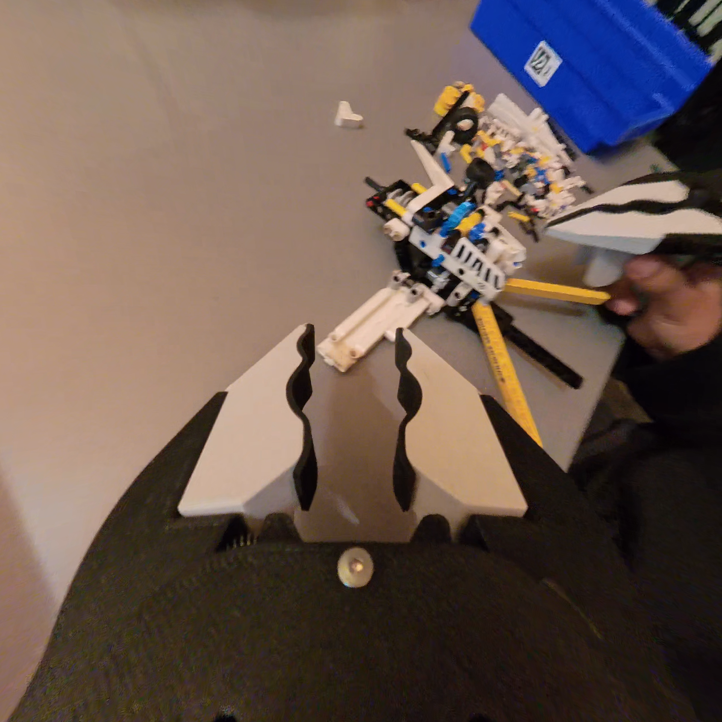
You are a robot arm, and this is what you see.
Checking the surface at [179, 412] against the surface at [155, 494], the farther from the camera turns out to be the surface at [179, 412].
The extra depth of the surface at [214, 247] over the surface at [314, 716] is 159 millimeters.
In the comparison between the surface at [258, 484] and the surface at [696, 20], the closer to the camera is the surface at [258, 484].
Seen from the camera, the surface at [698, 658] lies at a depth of 163 millimeters.
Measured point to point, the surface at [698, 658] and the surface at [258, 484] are 262 millimeters apart.
